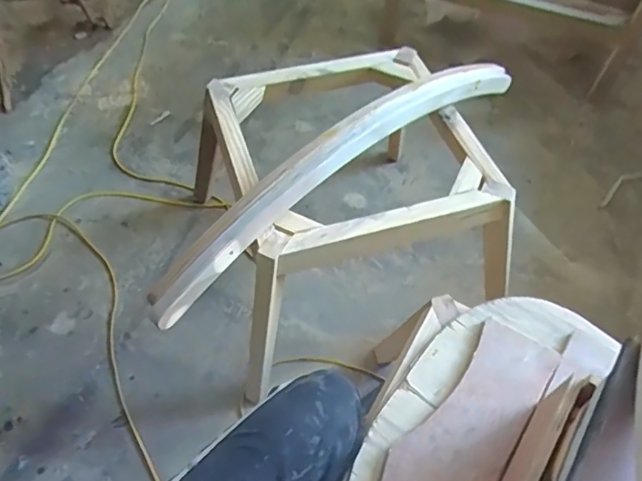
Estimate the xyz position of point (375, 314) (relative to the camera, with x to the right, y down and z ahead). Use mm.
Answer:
(127, 174, 1216)

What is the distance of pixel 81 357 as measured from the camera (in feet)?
3.517

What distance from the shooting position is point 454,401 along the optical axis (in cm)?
64.2

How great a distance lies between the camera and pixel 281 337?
1.164 m

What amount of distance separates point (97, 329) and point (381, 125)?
2.450 ft

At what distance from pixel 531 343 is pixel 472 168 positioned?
0.360m

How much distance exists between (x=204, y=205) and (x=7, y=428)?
0.656 meters

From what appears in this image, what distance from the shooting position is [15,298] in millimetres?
1168

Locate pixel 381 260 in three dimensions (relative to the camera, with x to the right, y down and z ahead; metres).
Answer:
(0.152, 0.051, 1.307)

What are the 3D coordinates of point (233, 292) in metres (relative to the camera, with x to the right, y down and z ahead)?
(-0.205, 0.122, 1.212)

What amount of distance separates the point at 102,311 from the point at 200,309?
8.31 inches

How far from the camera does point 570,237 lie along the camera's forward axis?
53.32 inches

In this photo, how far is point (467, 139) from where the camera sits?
979mm

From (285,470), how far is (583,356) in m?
0.436

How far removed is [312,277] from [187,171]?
54.1cm

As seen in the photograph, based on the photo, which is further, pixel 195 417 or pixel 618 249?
pixel 618 249

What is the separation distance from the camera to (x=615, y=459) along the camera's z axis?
42.8 cm

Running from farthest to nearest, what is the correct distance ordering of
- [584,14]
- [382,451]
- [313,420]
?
1. [584,14]
2. [382,451]
3. [313,420]

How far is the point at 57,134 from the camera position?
1.606 m

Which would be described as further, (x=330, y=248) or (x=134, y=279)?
(x=134, y=279)

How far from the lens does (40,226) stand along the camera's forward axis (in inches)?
49.97

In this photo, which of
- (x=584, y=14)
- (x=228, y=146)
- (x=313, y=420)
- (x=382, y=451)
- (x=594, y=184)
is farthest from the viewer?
(x=584, y=14)
